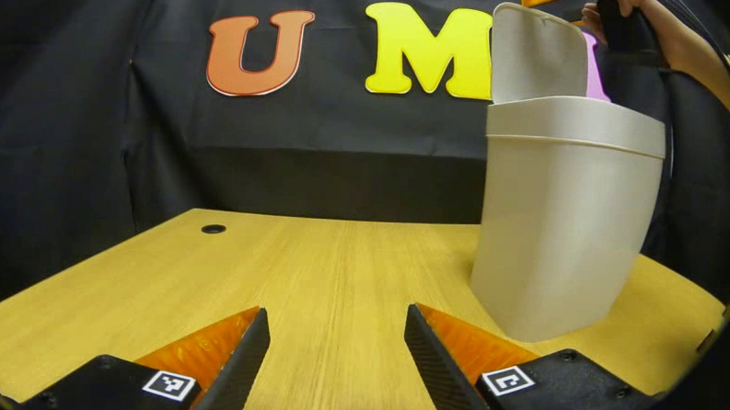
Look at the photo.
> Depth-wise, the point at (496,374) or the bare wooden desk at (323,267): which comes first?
The point at (496,374)
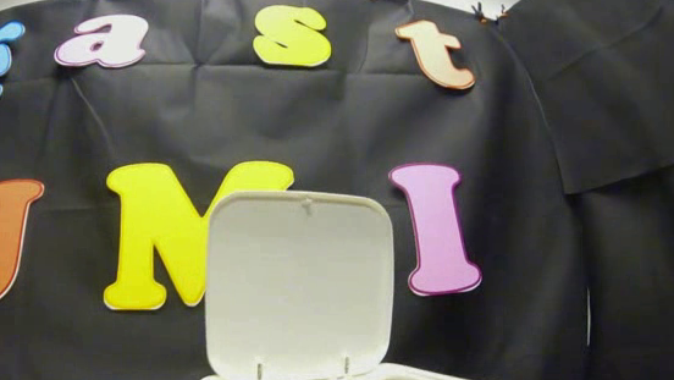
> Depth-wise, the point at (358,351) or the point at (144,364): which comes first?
The point at (358,351)
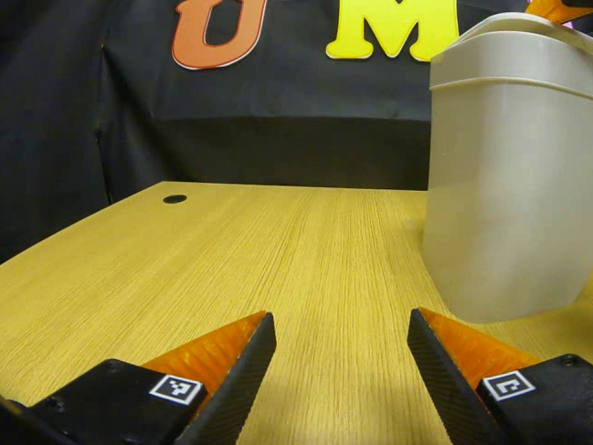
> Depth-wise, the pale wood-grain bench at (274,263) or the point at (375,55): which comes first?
The pale wood-grain bench at (274,263)
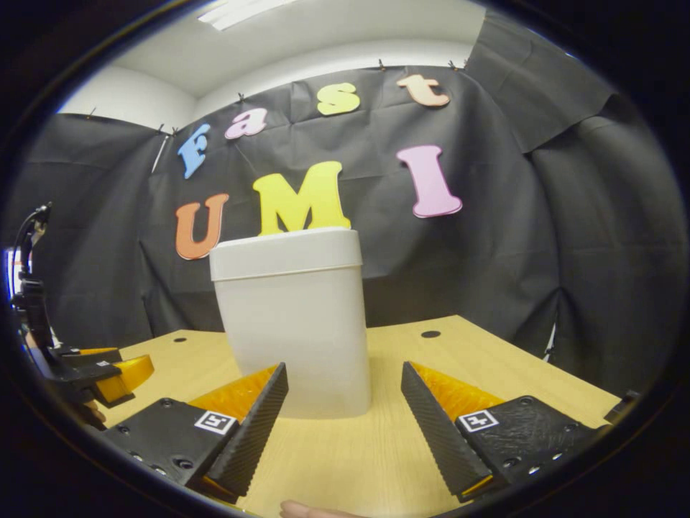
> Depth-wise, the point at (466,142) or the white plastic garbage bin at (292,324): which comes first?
The white plastic garbage bin at (292,324)
